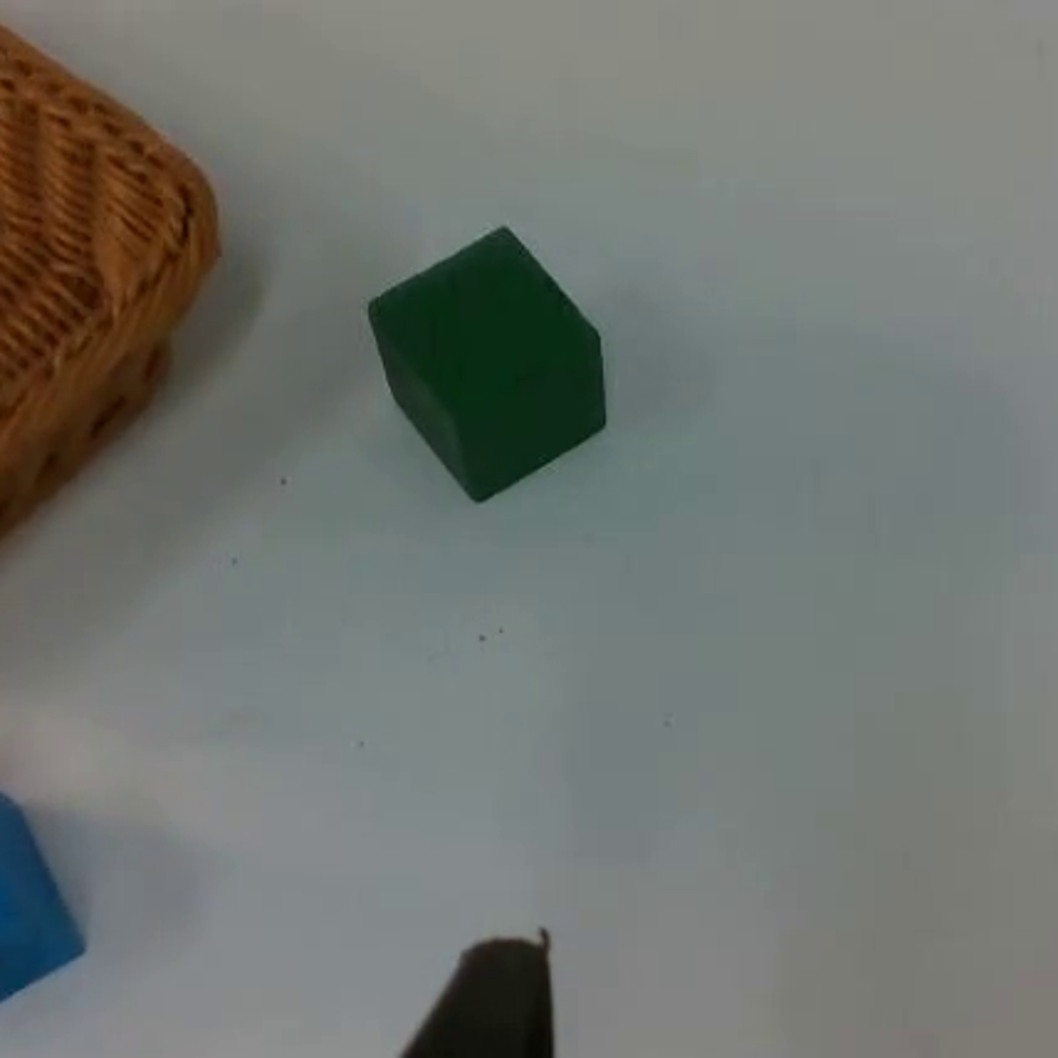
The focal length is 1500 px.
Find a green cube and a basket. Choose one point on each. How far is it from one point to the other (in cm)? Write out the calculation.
Green cube: pixel (488, 352), depth ≈ 41.9 cm
Basket: pixel (21, 241), depth ≈ 48.8 cm
Gap in the image plane ≈ 16.3 cm
Depth gap = 48.8 − 41.9 = 6.9 cm
Total distance = √(gap in the image plane² + depth gap²) = √(16.3² + 6.9²) = 17.7 cm
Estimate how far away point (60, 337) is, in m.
0.47
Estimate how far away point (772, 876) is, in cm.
40.3
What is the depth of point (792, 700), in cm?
42.4
